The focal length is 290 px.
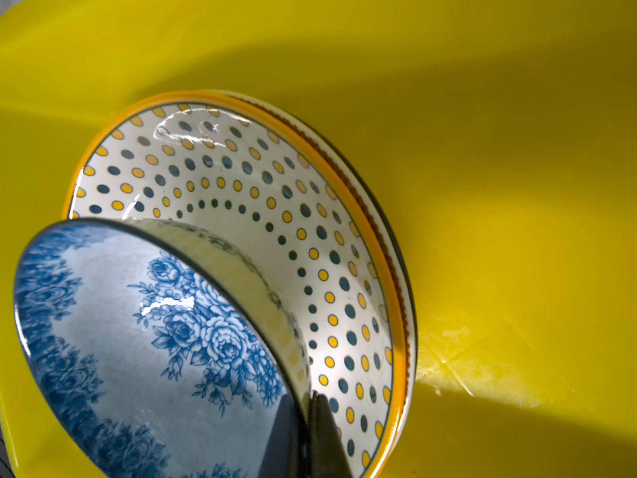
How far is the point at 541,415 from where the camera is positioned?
0.14m

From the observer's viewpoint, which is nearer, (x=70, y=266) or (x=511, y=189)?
(x=70, y=266)

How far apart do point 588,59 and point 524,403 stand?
0.443 ft

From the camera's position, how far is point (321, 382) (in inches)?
5.87

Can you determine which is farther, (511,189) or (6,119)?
(6,119)

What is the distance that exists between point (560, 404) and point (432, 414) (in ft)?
0.18

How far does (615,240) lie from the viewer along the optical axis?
0.387 feet

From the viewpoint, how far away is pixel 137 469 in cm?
12.0

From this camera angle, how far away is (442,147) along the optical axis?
135 mm

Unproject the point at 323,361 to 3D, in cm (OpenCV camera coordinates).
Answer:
(0.2, 5.8, 14.7)

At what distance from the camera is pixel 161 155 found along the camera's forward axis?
0.499 feet

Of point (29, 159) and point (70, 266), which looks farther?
point (29, 159)

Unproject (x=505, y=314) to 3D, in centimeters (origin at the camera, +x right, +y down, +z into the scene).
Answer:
(8.4, 3.2, 13.7)

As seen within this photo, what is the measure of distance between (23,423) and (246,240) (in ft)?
0.64

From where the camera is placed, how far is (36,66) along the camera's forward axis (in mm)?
118

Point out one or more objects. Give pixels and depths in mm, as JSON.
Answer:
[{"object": "blue floral bowl", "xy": [145, 347], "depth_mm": 133}, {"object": "dotted plate", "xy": [258, 190], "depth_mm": 145}]

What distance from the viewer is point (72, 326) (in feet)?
0.38

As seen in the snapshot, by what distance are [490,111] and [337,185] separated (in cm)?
7.5
